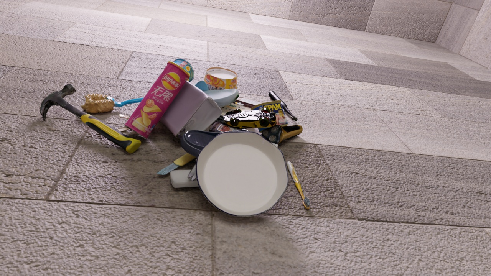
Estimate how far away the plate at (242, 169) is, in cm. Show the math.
Edge pixels: (196, 173), (287, 173)
Physical span parallel to the image plane ≈ 20.4 cm
Span in pixels = 287 − 196 = 91 px
Focal length ≈ 350 px
Distance = focal length × physical span / span in pixels = 350 × 20.4 / 91 = 78.5 cm
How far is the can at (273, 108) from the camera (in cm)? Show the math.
Edge pixels: (251, 109), (284, 109)
Physical span parallel to the image plane ≈ 10.2 cm
Span in pixels = 284 − 251 = 33 px
Distance = focal length × physical span / span in pixels = 350 × 10.2 / 33 = 108.2 cm
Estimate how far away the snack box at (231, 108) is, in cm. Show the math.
Edge pixels: (247, 99), (236, 128)
Physical span parallel to the image plane ≈ 9.8 cm
Span in pixels = √((247 − 236)² + (128 − 99)²) = 31 px
Distance = focal length × physical span / span in pixels = 350 × 9.8 / 31 = 110.6 cm
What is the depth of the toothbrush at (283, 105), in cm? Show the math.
Edge pixels: (269, 91), (296, 120)
Physical span parallel to the image plane ≈ 14.4 cm
Span in pixels = √((296 − 269)² + (120 − 91)²) = 40 px
Distance = focal length × physical span / span in pixels = 350 × 14.4 / 40 = 126.0 cm
